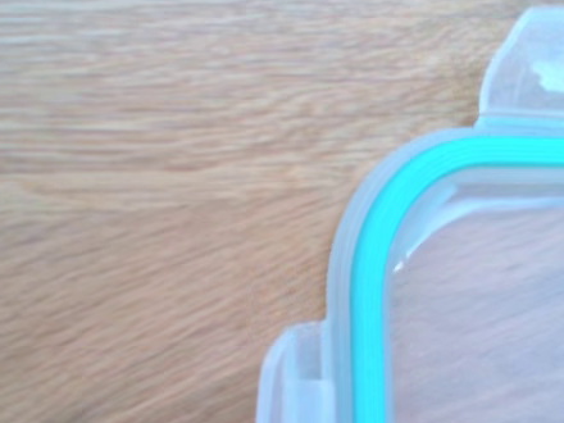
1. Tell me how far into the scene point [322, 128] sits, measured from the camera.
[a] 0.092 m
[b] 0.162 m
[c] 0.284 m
[b] 0.162 m
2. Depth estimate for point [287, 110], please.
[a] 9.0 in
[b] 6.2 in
[b] 6.2 in
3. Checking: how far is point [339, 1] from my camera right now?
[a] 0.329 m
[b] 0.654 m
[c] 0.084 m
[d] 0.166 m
[d] 0.166 m
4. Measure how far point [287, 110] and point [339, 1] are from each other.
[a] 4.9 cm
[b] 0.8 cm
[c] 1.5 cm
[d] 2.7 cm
[d] 2.7 cm
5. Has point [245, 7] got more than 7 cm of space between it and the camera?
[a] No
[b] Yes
[b] Yes
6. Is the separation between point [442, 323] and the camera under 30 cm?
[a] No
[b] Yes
[b] Yes
